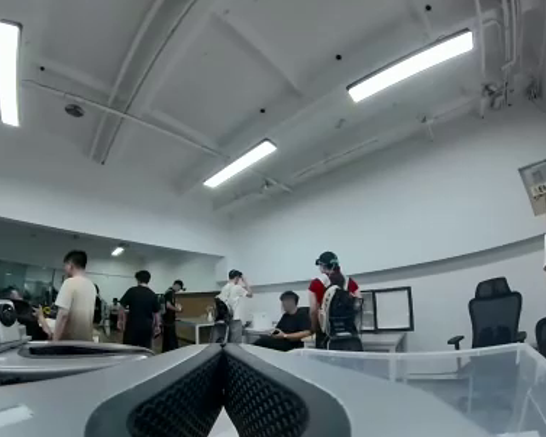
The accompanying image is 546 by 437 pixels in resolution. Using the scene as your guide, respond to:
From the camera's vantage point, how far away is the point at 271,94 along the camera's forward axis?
244.9cm

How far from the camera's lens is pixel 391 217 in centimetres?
281.3

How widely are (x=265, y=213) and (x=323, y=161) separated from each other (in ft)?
5.11

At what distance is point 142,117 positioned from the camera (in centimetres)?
238.8

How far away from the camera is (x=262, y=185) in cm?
366.1

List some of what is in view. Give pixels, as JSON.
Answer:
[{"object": "basket", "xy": [491, 397]}]

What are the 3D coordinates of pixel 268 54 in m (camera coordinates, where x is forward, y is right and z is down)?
(1.887, 0.021, -1.594)

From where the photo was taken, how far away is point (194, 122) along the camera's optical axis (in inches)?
104.86

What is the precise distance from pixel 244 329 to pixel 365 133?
3.30 meters

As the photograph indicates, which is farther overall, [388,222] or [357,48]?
[388,222]

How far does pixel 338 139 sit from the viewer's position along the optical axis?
3.05 m

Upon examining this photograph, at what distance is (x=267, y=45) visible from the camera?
185.0 cm

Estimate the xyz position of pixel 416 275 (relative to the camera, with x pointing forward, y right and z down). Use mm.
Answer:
(2521, 1795, 667)

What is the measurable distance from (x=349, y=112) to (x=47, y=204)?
4.28m

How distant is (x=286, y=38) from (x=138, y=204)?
3151 millimetres

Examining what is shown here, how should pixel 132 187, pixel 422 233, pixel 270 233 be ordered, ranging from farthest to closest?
pixel 270 233, pixel 132 187, pixel 422 233

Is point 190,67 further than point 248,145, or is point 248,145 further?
point 248,145

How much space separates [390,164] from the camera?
2.93m
